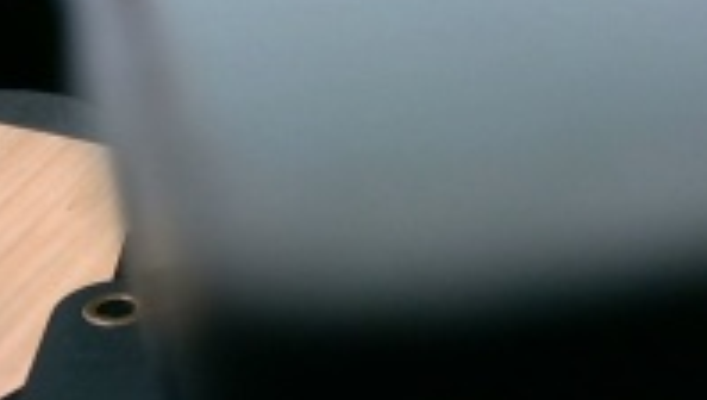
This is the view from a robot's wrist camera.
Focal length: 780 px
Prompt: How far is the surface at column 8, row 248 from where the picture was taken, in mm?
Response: 454 mm

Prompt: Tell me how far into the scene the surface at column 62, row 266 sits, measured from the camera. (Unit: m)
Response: 0.443 m

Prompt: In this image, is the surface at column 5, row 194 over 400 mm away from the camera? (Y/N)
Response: Y

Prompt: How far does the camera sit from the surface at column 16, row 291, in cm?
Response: 42.3 cm

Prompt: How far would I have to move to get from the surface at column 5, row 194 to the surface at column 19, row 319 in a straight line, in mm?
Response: 127 mm

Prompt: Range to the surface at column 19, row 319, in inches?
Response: 16.0 in

